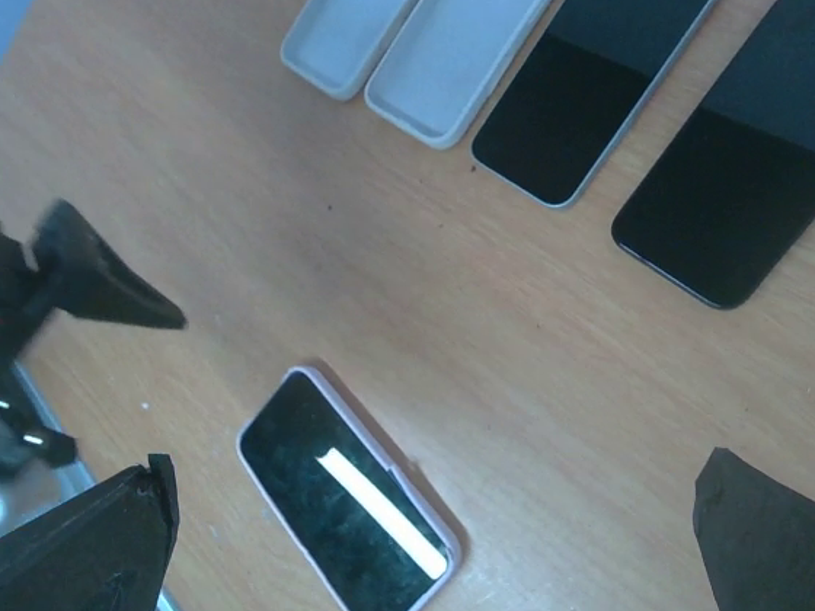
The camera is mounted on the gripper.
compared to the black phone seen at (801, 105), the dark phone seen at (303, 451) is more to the left in this shot.
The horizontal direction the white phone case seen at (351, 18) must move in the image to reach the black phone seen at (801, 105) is right.
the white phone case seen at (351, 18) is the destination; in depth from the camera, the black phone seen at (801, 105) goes farther
